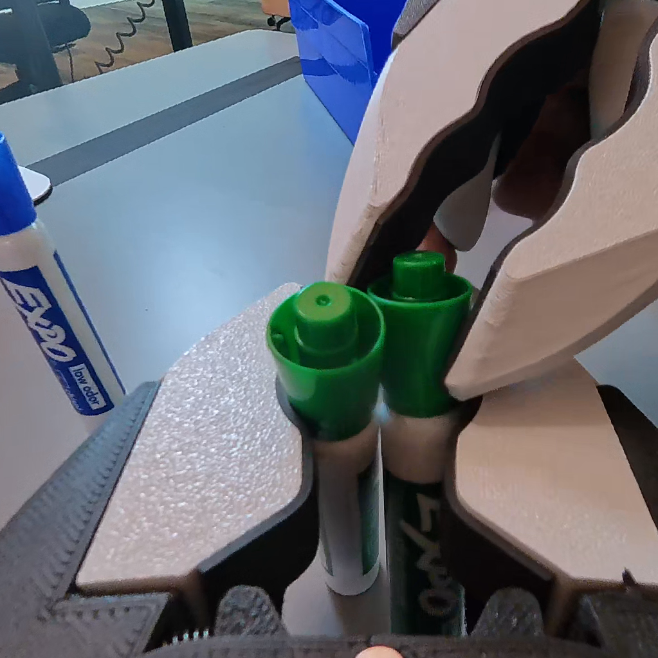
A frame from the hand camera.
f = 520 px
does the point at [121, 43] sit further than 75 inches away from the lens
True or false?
True
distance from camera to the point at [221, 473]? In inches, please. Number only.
3.1
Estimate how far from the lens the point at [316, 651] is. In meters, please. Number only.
0.053
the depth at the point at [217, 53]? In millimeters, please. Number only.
654
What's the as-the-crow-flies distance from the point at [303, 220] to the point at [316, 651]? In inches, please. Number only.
11.9
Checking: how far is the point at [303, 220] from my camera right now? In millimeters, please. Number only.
336
